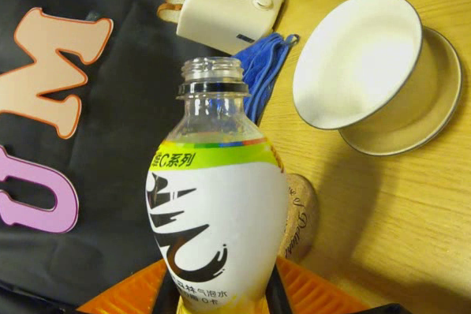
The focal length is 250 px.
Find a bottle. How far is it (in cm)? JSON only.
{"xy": [218, 192], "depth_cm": 7.8}
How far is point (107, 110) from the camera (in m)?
0.575
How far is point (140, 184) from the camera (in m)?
0.630
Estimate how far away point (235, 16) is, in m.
0.335
